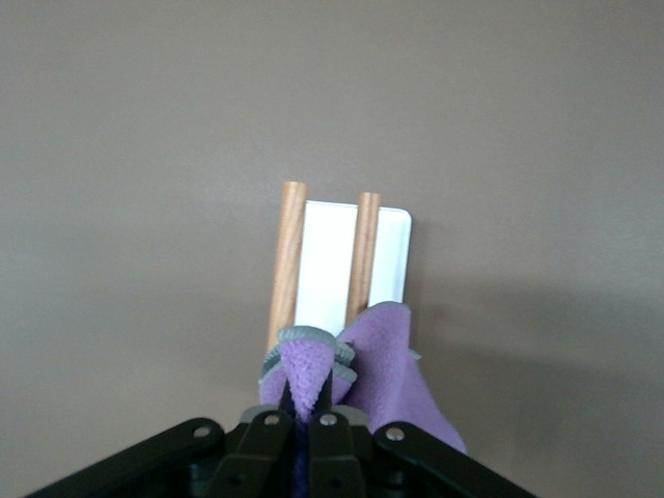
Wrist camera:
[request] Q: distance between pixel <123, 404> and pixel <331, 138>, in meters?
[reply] Somewhere around 0.331 m.
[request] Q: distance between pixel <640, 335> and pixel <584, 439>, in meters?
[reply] Somewhere around 0.095 m.
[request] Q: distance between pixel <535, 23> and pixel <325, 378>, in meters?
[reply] Somewhere around 0.341 m.
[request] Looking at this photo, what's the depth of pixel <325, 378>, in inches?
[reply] 6.0 in, roughly.
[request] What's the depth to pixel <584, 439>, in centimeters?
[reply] It's 32.6 cm away.
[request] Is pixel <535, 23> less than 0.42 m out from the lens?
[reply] Yes.
